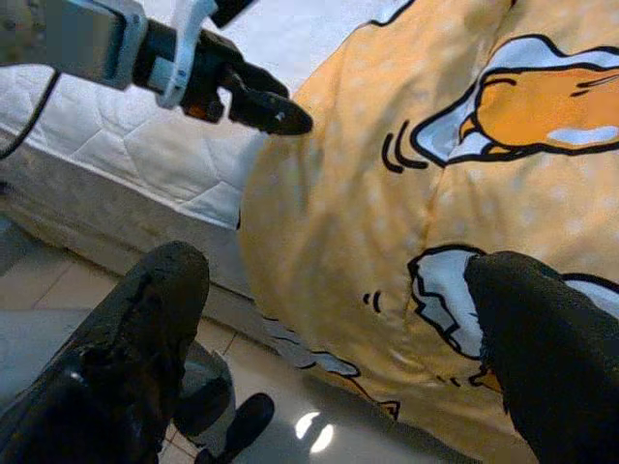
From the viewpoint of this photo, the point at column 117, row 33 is 257 millimetres away.
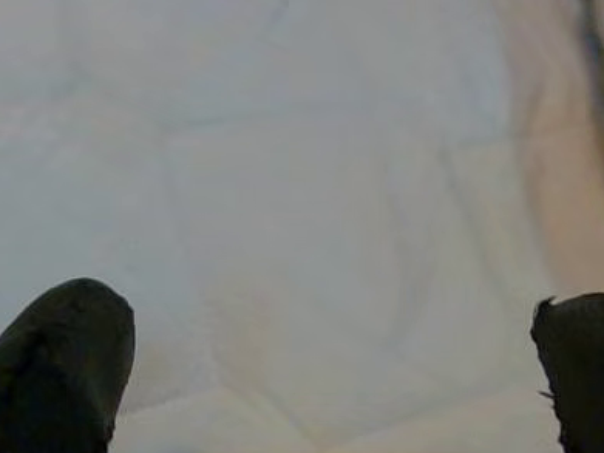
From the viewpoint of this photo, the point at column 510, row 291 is 241 millimetres away.
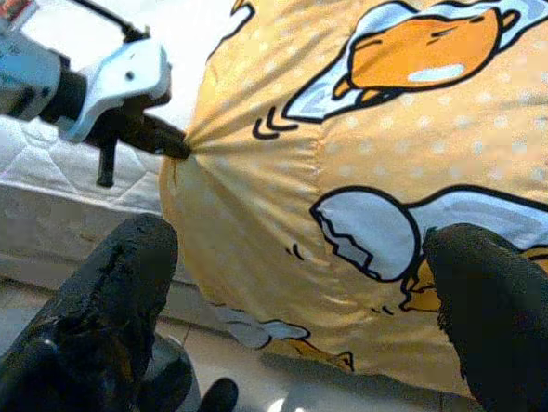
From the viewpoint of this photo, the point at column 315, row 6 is 348 millimetres away.
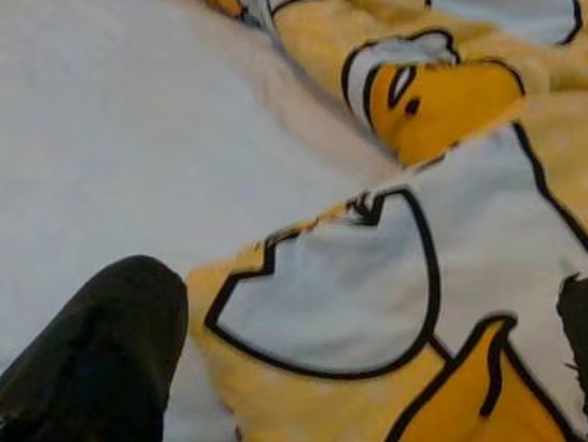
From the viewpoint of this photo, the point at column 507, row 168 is 307 millimetres away.
